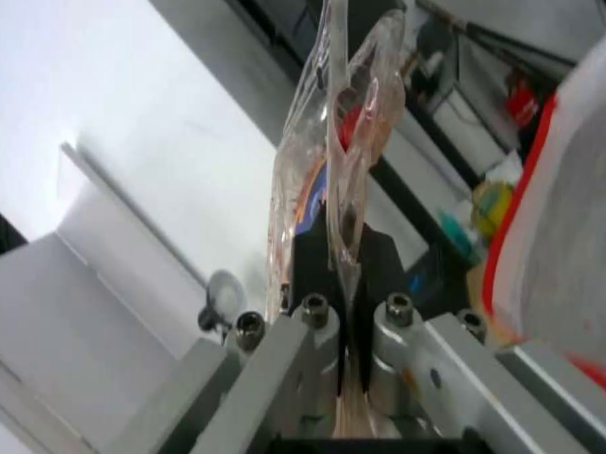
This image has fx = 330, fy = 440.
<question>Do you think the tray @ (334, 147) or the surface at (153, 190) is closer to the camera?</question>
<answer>The tray @ (334, 147)</answer>
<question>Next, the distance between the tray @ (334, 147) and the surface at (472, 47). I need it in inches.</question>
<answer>About 111.2 inches</answer>
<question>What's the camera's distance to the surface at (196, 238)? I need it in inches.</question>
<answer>About 41.5 inches</answer>
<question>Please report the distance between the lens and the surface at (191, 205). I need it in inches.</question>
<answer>About 39.4 inches</answer>
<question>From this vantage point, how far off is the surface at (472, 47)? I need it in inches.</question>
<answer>About 96.0 inches</answer>
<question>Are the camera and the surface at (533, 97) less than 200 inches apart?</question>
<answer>Yes</answer>
